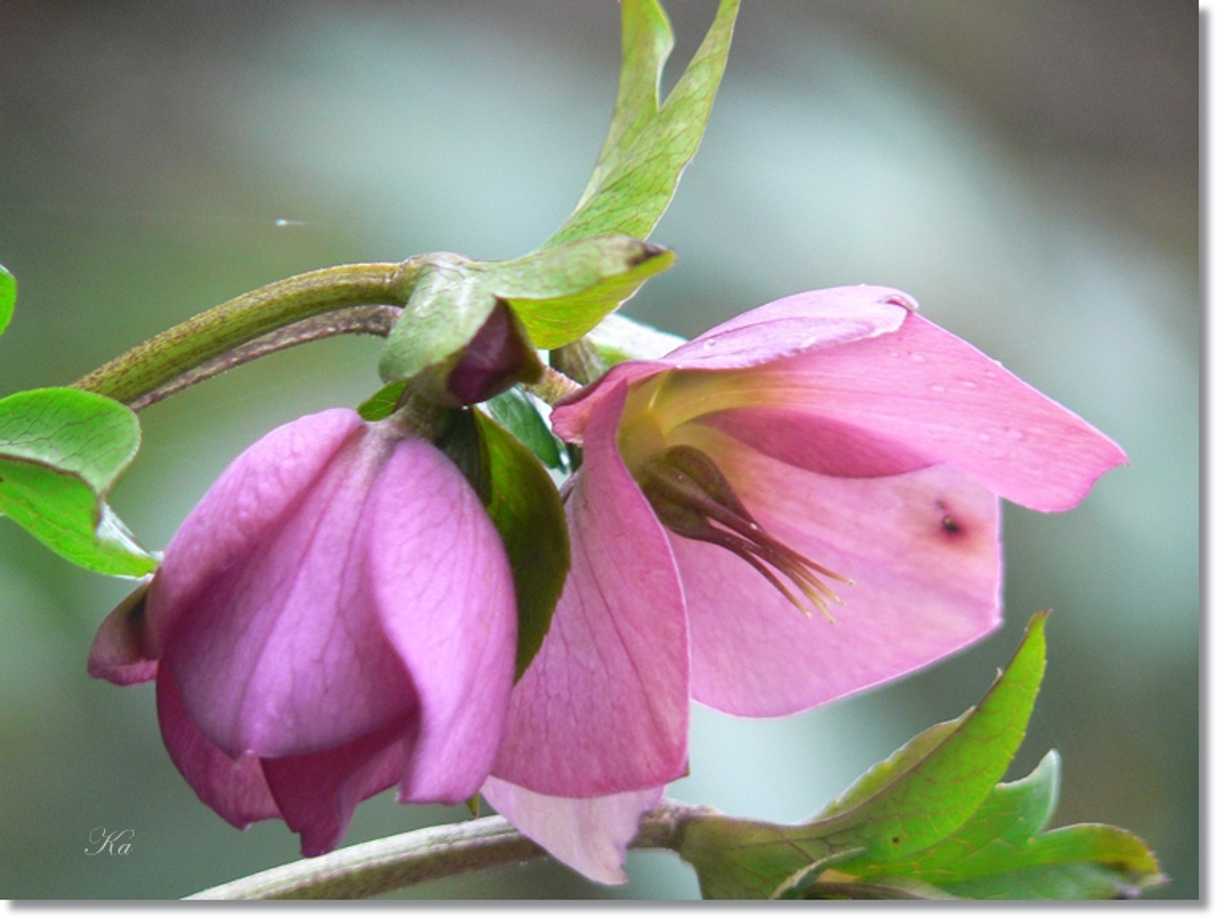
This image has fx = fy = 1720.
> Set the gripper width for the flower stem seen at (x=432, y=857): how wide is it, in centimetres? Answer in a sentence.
The flower stem seen at (x=432, y=857) is roughly 0.4 cm across.
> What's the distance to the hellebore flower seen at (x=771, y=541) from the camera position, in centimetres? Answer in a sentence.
From the lens, the hellebore flower seen at (x=771, y=541) is about 14.7 cm away.
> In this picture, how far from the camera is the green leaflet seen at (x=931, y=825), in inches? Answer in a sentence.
In this image, the depth of the green leaflet seen at (x=931, y=825) is roughly 6.0 in.
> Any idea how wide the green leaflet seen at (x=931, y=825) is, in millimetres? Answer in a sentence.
From the image, the width of the green leaflet seen at (x=931, y=825) is estimated at 15 mm.
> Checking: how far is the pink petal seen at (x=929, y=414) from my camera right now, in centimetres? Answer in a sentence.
The range from the camera to the pink petal seen at (x=929, y=414) is 14.2 cm.
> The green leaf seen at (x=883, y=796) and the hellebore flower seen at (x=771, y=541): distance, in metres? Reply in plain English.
Straight-line distance, the green leaf seen at (x=883, y=796) to the hellebore flower seen at (x=771, y=541): 0.026 m.
